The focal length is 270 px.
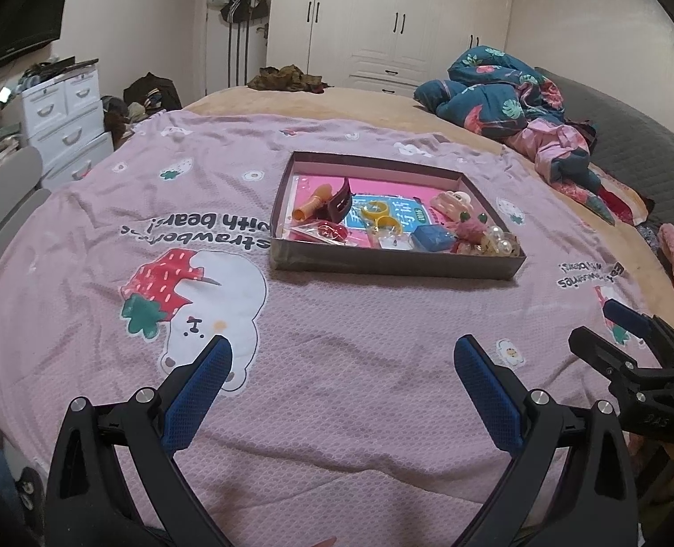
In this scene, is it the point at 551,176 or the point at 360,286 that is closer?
the point at 360,286

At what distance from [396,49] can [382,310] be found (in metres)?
2.714

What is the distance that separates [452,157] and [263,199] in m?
0.471

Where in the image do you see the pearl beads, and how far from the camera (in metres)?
(502, 246), 0.274 metres

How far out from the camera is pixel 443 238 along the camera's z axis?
10.84 inches

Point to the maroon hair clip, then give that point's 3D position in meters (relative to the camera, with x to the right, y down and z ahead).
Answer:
(339, 200), at (0.003, -0.089, 0.328)

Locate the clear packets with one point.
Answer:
(317, 231)

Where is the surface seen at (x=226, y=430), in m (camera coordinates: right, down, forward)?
(-0.073, 0.105, 0.149)

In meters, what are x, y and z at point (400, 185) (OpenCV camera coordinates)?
(0.106, -0.147, 0.433)

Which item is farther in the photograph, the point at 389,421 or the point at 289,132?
the point at 289,132

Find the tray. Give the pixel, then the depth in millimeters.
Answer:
(395, 263), 267 millimeters

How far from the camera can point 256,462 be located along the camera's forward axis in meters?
0.139

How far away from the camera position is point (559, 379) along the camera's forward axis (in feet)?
0.619

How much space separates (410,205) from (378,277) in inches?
6.31

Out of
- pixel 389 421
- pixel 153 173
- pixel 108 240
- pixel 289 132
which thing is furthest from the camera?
pixel 289 132

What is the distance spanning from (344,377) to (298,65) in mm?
2693

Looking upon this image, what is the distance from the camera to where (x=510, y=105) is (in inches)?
32.26

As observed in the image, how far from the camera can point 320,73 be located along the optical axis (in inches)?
80.20

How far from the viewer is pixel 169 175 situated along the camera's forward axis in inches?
14.46

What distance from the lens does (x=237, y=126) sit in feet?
1.772

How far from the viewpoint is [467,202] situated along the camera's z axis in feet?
1.161
